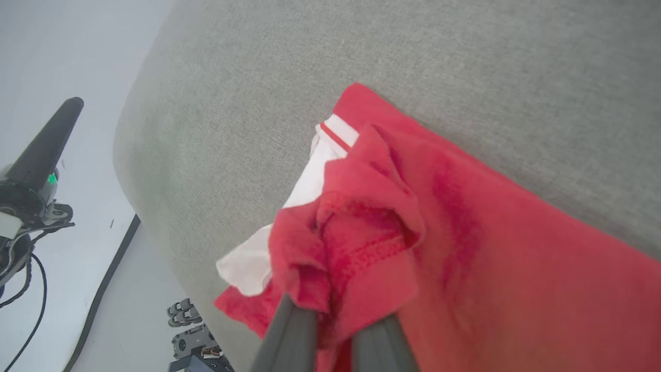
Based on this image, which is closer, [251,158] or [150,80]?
[251,158]

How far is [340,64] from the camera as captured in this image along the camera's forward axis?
0.640 ft

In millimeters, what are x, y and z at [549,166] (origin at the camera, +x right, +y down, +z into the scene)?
(109, -10, 122)

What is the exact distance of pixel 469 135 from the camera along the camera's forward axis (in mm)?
141

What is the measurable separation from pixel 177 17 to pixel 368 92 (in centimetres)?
39.0

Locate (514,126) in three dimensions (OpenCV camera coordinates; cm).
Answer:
(9.9, -3.2, 13.2)

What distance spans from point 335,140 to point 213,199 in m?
0.146

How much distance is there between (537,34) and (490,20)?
0.093 ft

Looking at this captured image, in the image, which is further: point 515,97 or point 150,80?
point 150,80

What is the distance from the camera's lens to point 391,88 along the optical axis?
0.170 m

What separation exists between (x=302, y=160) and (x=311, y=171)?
0.020m

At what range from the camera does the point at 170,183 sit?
11.59 inches

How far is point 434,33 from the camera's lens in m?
0.165

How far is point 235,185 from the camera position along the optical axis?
0.229 metres

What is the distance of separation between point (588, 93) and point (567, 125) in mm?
20

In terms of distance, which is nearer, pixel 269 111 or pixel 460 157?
pixel 460 157

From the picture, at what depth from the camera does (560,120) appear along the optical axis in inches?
4.87

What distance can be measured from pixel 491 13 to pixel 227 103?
0.229 m

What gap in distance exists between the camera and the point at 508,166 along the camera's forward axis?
13.0 centimetres

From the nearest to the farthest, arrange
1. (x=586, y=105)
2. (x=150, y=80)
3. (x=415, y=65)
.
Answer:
(x=586, y=105)
(x=415, y=65)
(x=150, y=80)

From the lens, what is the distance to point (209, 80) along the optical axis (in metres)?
0.280

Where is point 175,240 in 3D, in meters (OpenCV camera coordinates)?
(-0.172, 0.061, 0.279)

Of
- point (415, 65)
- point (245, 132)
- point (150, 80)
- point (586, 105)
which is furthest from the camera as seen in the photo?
point (150, 80)
